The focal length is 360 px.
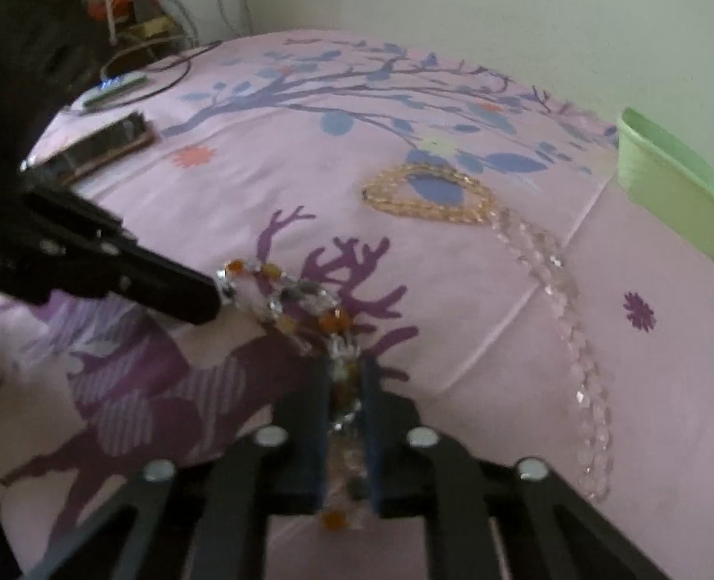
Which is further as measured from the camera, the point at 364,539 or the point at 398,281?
the point at 398,281

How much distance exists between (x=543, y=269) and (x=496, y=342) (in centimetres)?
5.8

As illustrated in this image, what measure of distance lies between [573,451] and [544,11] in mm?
460

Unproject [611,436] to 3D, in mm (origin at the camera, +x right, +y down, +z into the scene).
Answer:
(105, 61, 111)

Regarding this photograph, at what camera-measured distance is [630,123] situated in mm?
278

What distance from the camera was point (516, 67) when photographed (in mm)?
371

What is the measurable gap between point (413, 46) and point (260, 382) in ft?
1.757

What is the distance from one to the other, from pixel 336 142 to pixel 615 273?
0.203 metres

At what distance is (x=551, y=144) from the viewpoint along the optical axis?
0.275m

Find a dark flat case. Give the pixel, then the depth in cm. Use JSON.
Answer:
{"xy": [111, 141], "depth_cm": 23.6}

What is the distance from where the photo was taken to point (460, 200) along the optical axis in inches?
7.87

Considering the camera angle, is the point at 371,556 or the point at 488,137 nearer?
the point at 371,556

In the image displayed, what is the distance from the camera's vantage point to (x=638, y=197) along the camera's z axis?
226mm

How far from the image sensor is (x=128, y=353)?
13.1 centimetres

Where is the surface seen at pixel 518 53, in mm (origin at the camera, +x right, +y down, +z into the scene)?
(214, -304, 355)

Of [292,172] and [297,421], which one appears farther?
[292,172]

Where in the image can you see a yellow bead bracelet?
(430, 197)

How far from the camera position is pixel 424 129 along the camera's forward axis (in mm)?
261

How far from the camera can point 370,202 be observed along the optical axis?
0.194 meters

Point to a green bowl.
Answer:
[685,197]
